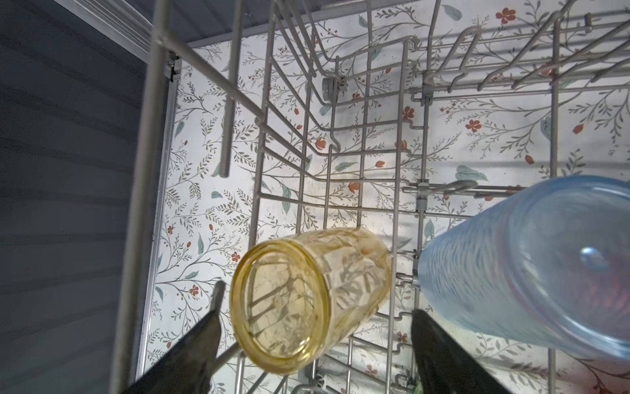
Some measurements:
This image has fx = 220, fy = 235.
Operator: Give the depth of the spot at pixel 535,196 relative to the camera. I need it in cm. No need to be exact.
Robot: 10
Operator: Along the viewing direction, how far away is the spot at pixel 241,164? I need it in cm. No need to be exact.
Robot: 35
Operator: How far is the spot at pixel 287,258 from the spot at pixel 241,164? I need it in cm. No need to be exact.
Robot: 27
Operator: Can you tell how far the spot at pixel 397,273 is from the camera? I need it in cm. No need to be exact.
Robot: 26
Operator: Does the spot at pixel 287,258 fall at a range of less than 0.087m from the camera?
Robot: No
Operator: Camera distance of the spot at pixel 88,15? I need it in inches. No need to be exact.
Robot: 14
